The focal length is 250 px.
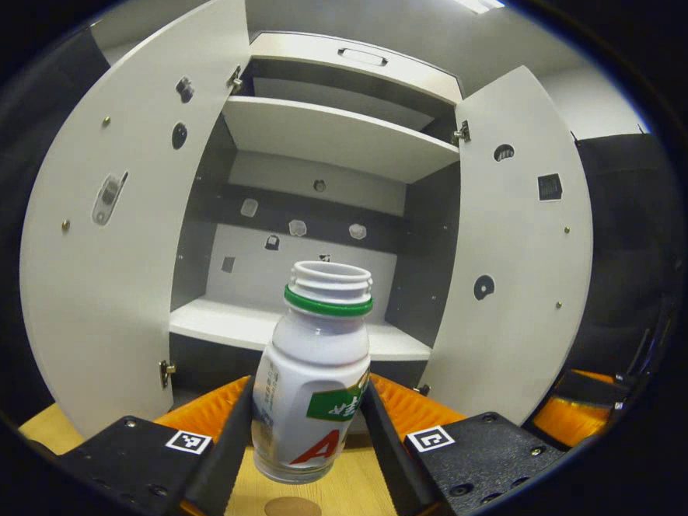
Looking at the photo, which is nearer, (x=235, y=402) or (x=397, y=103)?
(x=235, y=402)

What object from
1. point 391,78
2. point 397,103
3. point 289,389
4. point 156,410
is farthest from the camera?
point 397,103

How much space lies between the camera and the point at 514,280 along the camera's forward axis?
0.28m

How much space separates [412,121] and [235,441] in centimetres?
73.7

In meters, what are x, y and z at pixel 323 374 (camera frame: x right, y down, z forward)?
(-0.007, 0.050, 0.084)

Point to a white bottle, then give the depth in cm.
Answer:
(312, 375), 8.3 cm

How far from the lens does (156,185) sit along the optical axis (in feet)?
0.68

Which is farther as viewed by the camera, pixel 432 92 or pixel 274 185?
pixel 274 185

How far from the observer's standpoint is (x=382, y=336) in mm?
502

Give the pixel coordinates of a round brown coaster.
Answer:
[293, 510]

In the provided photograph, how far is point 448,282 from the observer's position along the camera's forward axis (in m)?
0.43

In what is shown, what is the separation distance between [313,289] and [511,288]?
316mm

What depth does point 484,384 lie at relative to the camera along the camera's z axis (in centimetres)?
26.9

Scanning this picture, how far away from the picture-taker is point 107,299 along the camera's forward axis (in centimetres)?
14.9

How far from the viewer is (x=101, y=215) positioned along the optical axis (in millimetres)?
127

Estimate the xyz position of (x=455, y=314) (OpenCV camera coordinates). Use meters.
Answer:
(0.193, 0.107, 0.388)

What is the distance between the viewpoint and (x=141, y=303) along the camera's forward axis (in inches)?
8.56

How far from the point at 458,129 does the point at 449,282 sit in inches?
13.99

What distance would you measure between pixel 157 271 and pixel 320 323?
0.28 metres
